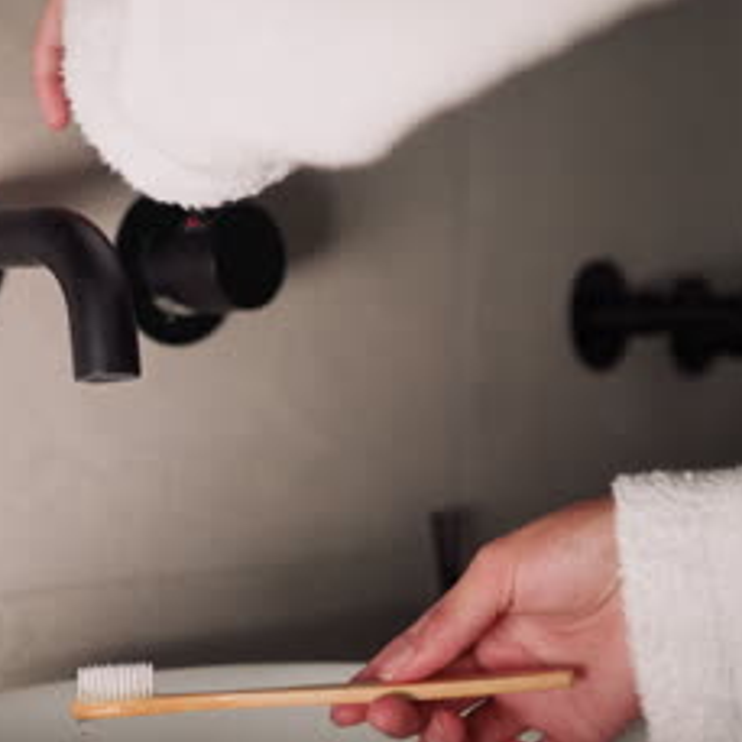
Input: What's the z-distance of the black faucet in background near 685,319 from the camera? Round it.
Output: 1.10 meters
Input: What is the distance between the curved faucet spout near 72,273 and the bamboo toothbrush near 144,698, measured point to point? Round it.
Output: 0.17 meters
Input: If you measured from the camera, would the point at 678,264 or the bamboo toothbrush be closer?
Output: The bamboo toothbrush
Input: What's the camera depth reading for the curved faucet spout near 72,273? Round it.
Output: 0.64 meters
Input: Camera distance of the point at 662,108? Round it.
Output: 1.19 meters
